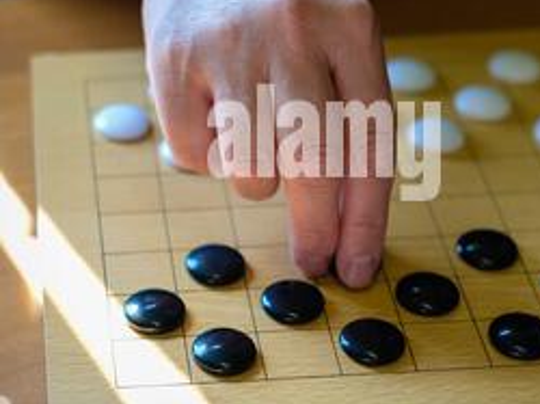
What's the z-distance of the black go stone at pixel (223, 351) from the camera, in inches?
roughly 31.6 in
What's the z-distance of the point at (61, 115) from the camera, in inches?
roughly 36.8 in
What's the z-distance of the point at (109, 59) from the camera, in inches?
roughly 38.3 in
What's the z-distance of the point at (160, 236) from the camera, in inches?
roughly 34.1 in
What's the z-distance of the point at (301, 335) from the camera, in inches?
roughly 32.3 in
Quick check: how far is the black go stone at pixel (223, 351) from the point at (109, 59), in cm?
roughly 20.8 cm
